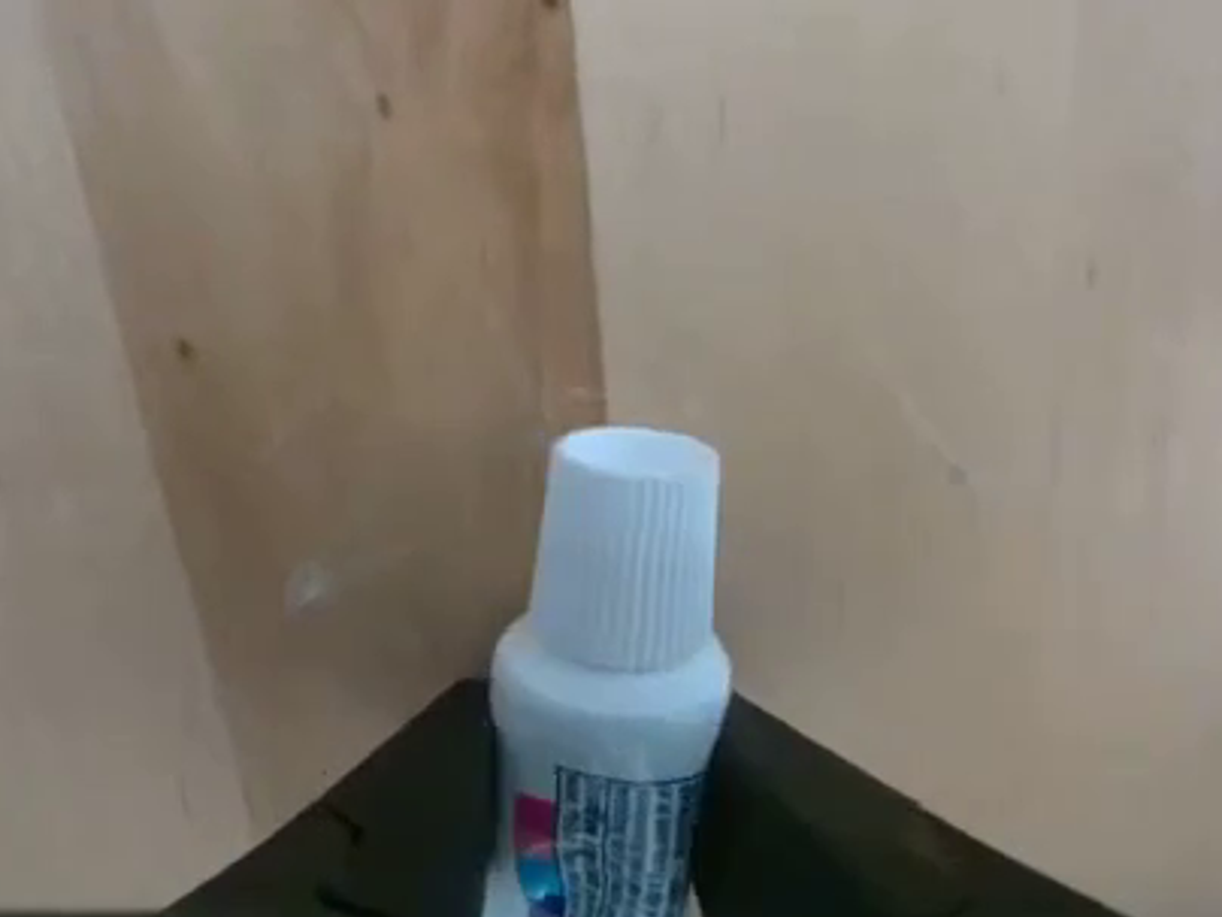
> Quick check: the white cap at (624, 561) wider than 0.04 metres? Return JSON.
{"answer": false}
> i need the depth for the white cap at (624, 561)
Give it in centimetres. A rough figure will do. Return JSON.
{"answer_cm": 9}
